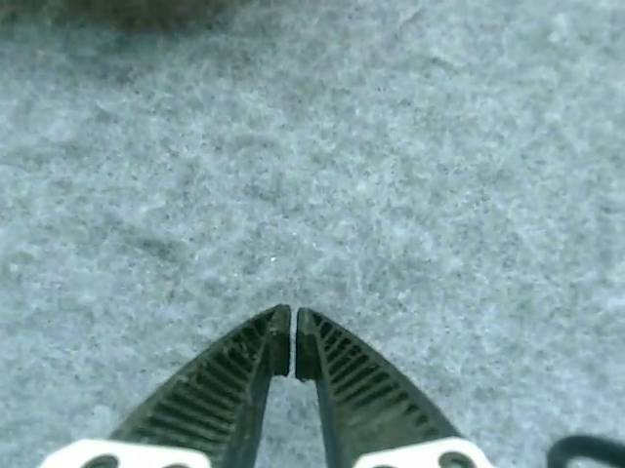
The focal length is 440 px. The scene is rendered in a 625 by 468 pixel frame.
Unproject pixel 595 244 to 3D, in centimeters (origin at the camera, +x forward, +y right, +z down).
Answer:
(13.7, 8.4, 0.3)

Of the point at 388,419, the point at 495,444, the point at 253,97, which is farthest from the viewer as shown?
the point at 253,97

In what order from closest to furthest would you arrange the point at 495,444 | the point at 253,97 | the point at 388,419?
the point at 388,419 < the point at 495,444 < the point at 253,97

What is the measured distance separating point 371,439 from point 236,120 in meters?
0.110

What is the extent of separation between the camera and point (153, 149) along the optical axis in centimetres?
14.9

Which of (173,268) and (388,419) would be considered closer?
(388,419)

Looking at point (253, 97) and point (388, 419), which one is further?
point (253, 97)

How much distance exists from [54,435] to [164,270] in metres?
0.061

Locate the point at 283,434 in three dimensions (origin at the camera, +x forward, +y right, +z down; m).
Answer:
(0.133, -0.012, 0.060)

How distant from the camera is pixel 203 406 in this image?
85 millimetres

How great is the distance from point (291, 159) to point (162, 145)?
44 millimetres

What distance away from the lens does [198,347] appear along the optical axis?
13.8cm

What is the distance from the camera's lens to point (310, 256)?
141 mm

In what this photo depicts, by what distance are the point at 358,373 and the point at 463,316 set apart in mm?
54

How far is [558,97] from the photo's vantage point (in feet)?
0.474

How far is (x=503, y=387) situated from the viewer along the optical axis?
5.20 inches

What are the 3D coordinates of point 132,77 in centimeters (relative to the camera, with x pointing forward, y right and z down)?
(15.4, -6.6, -5.5)

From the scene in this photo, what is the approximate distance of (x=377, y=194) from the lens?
14.3cm

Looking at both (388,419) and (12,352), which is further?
(12,352)

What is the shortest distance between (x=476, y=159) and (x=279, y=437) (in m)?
0.106

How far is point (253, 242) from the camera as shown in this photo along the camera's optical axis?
0.142 meters

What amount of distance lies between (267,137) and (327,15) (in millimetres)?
49

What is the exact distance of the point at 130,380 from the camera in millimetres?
138
